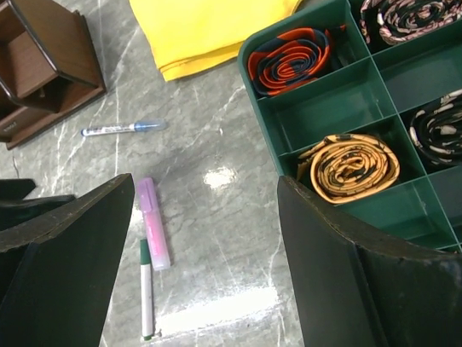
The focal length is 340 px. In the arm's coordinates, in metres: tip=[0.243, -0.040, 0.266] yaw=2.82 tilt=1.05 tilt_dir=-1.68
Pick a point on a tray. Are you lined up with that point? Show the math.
Tray: pixel (431, 208)
Spot straight below the gripper: (290, 185)
Error right in the picture ≈ 0.136 m
Error up in the picture ≈ -0.022 m
Picture right, in the arm's axes = (cos(yaw), sin(yaw)) = (cos(2.82), sin(2.82)) = (-0.949, 0.316)
Picture up, in the arm's axes = (-sin(yaw), cos(yaw)) = (-0.316, -0.949)
Move = error right × picture right + error up × picture up = 0.136 × (-0.949, 0.316) + (-0.022) × (-0.316, -0.949) = (-0.122, 0.064) m
New position = tip + move = (0.243, -0.040) + (-0.122, 0.064) = (0.121, 0.024) m
Distance to move = √((-0.122)² + 0.064²) = 0.138 m
Lined up (within 0.02 m)? 0.138 ≥ 0.02, so no
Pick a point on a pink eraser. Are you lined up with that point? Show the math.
Pink eraser: pixel (145, 188)
Spot straight below the gripper: (290, 185)
Error right in the picture ≈ -0.191 m
Error up in the picture ≈ -0.005 m
Picture right, in the arm's axes = (cos(yaw), sin(yaw)) = (cos(2.82), sin(2.82)) = (-0.949, 0.316)
Picture up, in the arm's axes = (-sin(yaw), cos(yaw)) = (-0.316, -0.949)
Move = error right × picture right + error up × picture up = -0.191 × (-0.949, 0.316) + (-0.005) × (-0.316, -0.949) = (0.183, -0.056) m
New position = tip + move = (0.243, -0.040) + (0.183, -0.056) = (0.426, -0.096) m
Distance to move = √(0.183² + (-0.056)²) = 0.191 m
Lined up (within 0.02 m)? 0.191 ≥ 0.02, so no
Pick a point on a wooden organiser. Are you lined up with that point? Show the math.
Wooden organiser: pixel (41, 76)
Spot straight below the gripper: (290, 185)
Error right in the picture ≈ -0.292 m
Error up in the picture ≈ 0.136 m
Picture right, in the arm's axes = (cos(yaw), sin(yaw)) = (cos(2.82), sin(2.82)) = (-0.949, 0.316)
Picture up, in the arm's axes = (-sin(yaw), cos(yaw)) = (-0.316, -0.949)
Move = error right × picture right + error up × picture up = -0.292 × (-0.949, 0.316) + 0.136 × (-0.316, -0.949) = (0.234, -0.221) m
New position = tip + move = (0.243, -0.040) + (0.234, -0.221) = (0.477, -0.261) m
Distance to move = √(0.234² + (-0.221)²) = 0.322 m
Lined up (within 0.02 m)? 0.322 ≥ 0.02, so no
